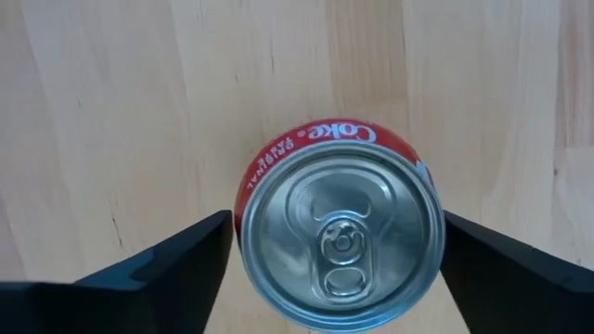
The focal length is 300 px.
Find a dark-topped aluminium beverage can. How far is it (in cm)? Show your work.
Pixel: (341, 226)
Edges: (243, 259), (435, 192)
Apparent size = √((435 − 243)² + (259 − 192)²) = 203 px
Physical size ≈ 5.8 cm
Distance from the camera = focal length × physical size ÷ apparent size = 300 × 5.8 ÷ 203 = 8.6 cm
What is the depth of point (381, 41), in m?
0.18
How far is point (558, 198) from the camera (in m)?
0.20
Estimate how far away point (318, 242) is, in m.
0.09
